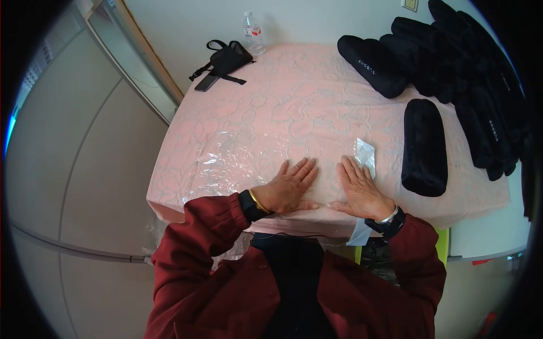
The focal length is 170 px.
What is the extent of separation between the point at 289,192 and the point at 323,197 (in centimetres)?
9.4

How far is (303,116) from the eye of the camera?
47.9 cm

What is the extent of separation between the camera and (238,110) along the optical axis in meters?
0.520

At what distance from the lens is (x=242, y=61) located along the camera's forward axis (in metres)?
0.608

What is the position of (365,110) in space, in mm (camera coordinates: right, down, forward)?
(294, -207, 450)

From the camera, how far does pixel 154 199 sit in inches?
17.81

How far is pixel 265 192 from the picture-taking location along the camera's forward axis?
1.070 ft

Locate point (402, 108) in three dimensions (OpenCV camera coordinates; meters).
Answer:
(0.449, -0.233, 0.428)

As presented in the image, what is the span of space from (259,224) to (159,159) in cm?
40.4

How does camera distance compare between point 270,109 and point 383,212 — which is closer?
point 383,212

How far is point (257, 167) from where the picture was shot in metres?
0.435

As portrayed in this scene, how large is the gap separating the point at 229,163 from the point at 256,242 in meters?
0.272

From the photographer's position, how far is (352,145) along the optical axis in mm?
418

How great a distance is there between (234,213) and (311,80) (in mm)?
509

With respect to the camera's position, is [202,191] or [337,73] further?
[337,73]

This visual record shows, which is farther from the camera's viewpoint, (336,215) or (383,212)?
(336,215)

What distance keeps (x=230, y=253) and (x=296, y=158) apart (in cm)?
78.5

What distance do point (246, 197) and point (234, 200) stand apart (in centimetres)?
2.3

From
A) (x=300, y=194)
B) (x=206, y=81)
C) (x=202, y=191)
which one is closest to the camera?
(x=300, y=194)

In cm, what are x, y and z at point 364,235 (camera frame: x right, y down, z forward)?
(22.9, 14.2, 36.1)

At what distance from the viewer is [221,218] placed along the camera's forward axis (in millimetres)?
285

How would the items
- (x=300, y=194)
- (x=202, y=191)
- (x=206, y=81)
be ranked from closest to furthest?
(x=300, y=194)
(x=202, y=191)
(x=206, y=81)

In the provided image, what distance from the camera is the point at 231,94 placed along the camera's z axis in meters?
0.558
